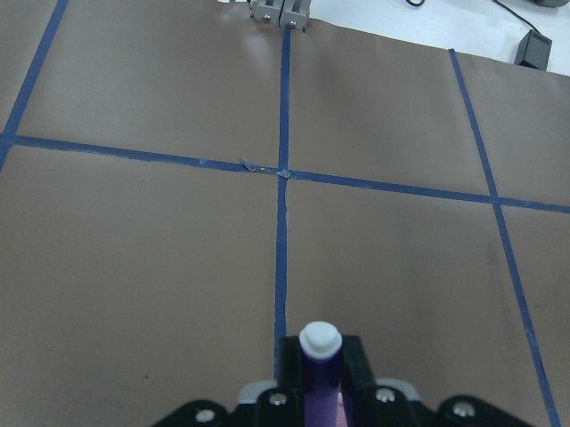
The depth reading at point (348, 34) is 530 millimeters.
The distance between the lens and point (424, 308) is 377 millimeters.
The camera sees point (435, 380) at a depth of 348 millimeters.
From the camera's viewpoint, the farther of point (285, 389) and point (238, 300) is point (238, 300).
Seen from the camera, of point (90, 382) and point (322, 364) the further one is point (90, 382).
